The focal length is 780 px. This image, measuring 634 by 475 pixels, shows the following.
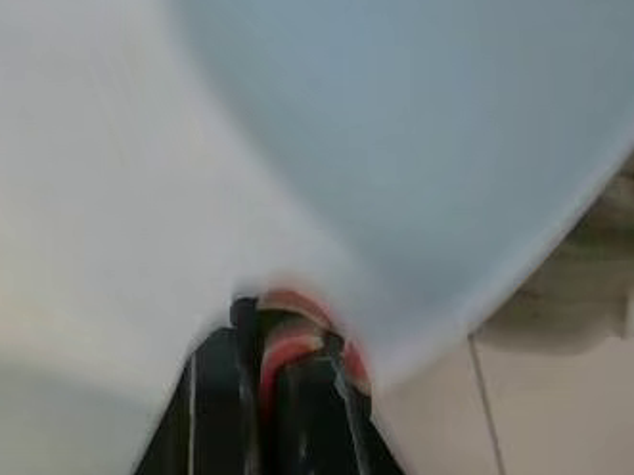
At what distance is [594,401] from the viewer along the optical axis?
940 millimetres

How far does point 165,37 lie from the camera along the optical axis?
477 millimetres

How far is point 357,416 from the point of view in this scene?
8.1cm

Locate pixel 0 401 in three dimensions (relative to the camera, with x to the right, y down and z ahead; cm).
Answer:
(-13.3, 6.9, 31.4)

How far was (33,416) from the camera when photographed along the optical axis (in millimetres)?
310

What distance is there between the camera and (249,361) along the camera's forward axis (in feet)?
0.293

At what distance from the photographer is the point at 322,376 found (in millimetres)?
86

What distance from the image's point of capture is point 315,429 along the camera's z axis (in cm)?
7.9

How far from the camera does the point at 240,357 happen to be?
9.0cm

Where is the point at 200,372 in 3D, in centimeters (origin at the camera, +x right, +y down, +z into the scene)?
(-1.3, 1.5, 8.6)

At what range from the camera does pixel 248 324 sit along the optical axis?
3.85 inches
